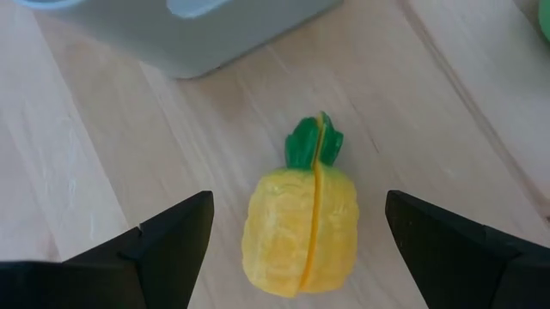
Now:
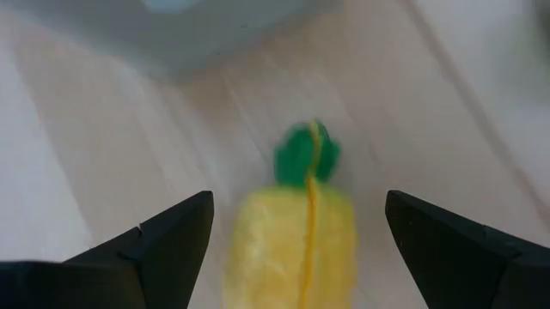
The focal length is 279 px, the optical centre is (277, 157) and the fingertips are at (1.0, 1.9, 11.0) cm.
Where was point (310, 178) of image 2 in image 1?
[316, 162]
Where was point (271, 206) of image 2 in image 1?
[282, 185]
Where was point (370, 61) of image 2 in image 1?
[371, 58]
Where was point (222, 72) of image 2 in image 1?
[236, 70]
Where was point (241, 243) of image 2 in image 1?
[257, 216]
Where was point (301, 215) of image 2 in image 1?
[308, 191]
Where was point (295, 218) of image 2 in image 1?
[303, 194]
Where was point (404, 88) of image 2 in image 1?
[402, 84]
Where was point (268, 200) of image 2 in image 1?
[279, 180]
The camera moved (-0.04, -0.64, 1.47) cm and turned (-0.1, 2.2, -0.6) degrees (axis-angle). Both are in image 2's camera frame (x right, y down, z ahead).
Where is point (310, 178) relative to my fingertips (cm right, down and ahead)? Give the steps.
Same point in image 1: (316, 162)
Lens distortion: small
With the camera's turn undone = (316, 162) rotated by (0.1, -2.2, 0.6) degrees = (305, 162)
Parallax in y = 162 - 178 = -16 px
Pixels from centre = 162 - 157 = 5 px
Depth = (focal length · move down - pixels from centre · move ahead) / parallax = (279 · (-0.64) - 5 · 1.47) / (-16) = (-178.56 - 7.35) / (-16) = -185.91 / (-16) = 11.6 cm
Right of the camera = (x - centre x) · depth / focal length = (310 - 277) · 11.6 / 279 = 1.4 cm
Down from the camera = (y - centre y) · depth / focal length = (178 - 157) · 11.6 / 279 = 0.9 cm
From the fingertips = (right, down, depth) - fingertips = (1.4, 0.9, 11.6) - (1.0, 1.9, 11.0) = (0.4, -1.0, 0.6) cm
If I closed now, would that point be between the fingertips? maybe
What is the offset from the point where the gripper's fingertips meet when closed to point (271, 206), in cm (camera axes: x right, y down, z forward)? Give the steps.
Same point in image 1: (282, 185)
Lens distortion: small
With the camera's turn undone = (282, 185) rotated by (0.1, -2.2, 0.6) degrees = (271, 185)
Parallax in y = 185 - 206 = -21 px
Pixels from centre = 185 - 157 = 28 px
Depth = (focal length · move down - pixels from centre · move ahead) / parallax = (279 · (-0.64) - 28 · 1.47) / (-21) = (-178.56 - 41.16) / (-21) = -219.72 / (-21) = 10.5 cm
Right of the camera = (x - centre x) · depth / focal length = (271 - 277) · 10.5 / 279 = -0.2 cm
Down from the camera = (y - centre y) · depth / focal length = (206 - 157) · 10.5 / 279 = 1.8 cm
From the fingertips = (right, down, depth) - fingertips = (-0.2, 1.8, 10.5) - (1.0, 1.9, 11.0) = (-1.2, -0.1, -0.5) cm
If I closed now, would that point be between the fingertips? yes
